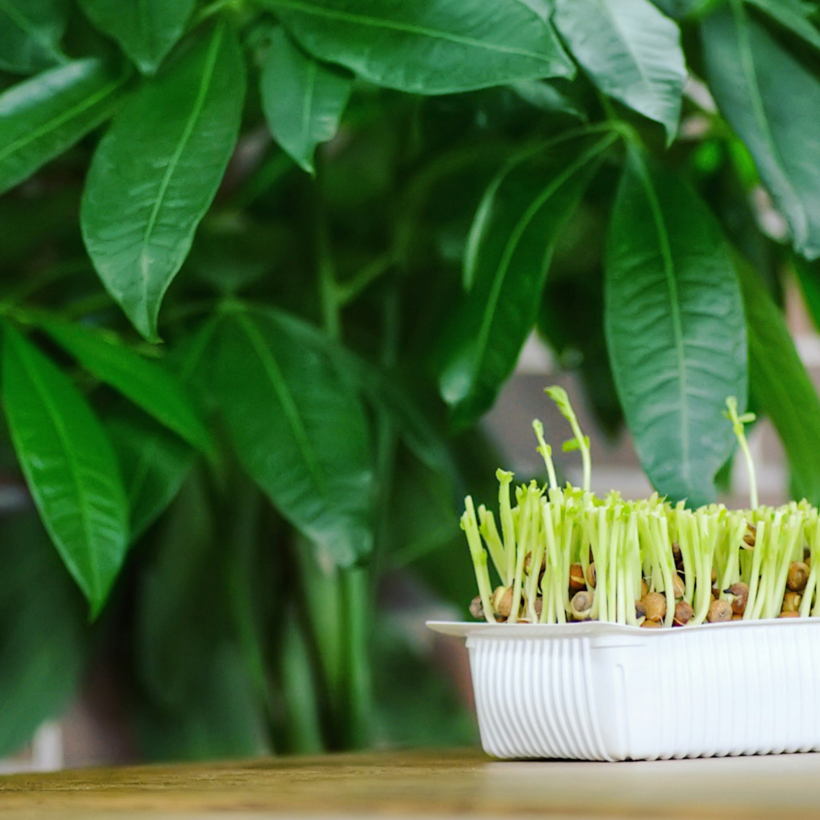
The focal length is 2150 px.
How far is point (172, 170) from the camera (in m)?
0.821
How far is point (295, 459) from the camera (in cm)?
89.5
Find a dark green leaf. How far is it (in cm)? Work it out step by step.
Pixel: (672, 330)
Edge pixels: (653, 162), (694, 499)
Size in pixels = √((694 − 653)² + (499 − 162)²) = 339 px
Actual size ≈ 13.2 cm
Distance = focal length × actual size ÷ size in pixels = 2150 × 13.2 ÷ 339 = 83.7 cm
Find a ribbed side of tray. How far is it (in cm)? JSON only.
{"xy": [690, 689], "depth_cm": 75.3}
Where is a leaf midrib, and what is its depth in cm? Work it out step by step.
Pixel: (402, 27)
Edge pixels: (271, 0), (547, 54)
Size in pixels = √((547 − 271)² + (54 − 0)²) = 281 px
Actual size ≈ 11.1 cm
Distance = focal length × actual size ÷ size in pixels = 2150 × 11.1 ÷ 281 = 84.9 cm
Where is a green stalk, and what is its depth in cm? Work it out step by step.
Pixel: (743, 443)
Edge pixels: (732, 397), (757, 507)
Size in pixels = √((757 − 732)² + (507 − 397)²) = 113 px
Actual size ≈ 4.3 cm
Distance = focal length × actual size ÷ size in pixels = 2150 × 4.3 ÷ 113 = 81.8 cm
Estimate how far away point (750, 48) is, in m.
0.900
